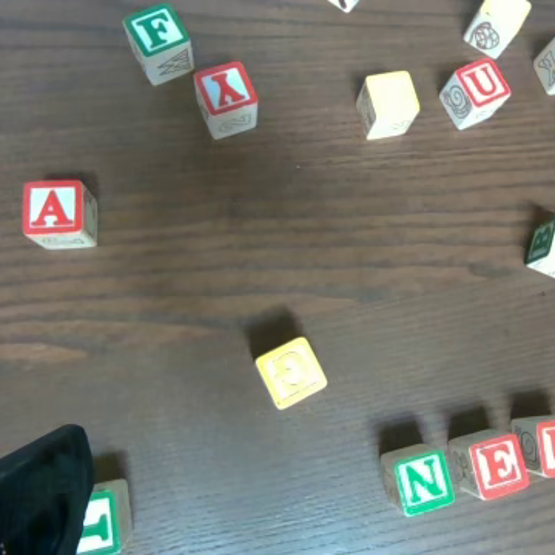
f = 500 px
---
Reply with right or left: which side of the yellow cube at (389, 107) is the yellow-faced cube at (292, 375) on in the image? Left
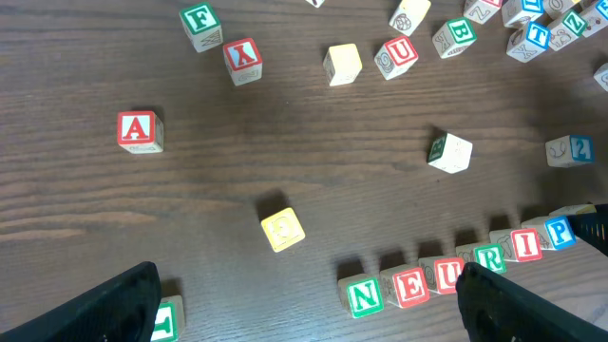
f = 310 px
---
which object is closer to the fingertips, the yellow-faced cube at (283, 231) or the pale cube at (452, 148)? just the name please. The yellow-faced cube
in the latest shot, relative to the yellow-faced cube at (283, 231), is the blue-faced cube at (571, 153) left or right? Right
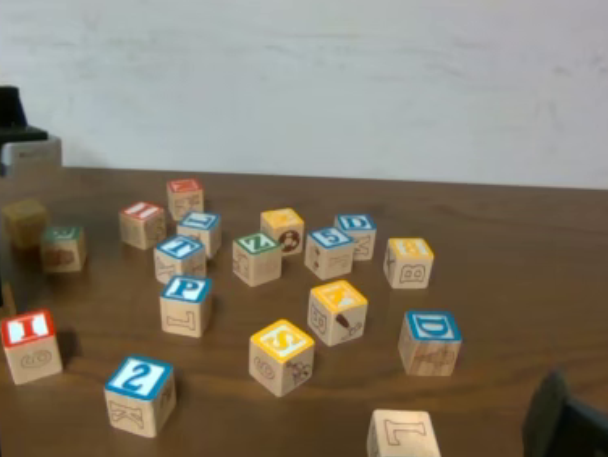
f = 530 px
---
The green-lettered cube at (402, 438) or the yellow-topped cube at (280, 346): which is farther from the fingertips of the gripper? The yellow-topped cube
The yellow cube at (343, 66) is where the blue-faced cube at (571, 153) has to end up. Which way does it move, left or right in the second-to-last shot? Left
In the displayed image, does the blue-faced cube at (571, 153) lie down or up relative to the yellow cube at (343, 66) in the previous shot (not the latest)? Down
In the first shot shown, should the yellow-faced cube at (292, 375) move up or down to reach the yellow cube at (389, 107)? Up
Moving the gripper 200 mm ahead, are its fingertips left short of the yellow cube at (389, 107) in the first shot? Yes
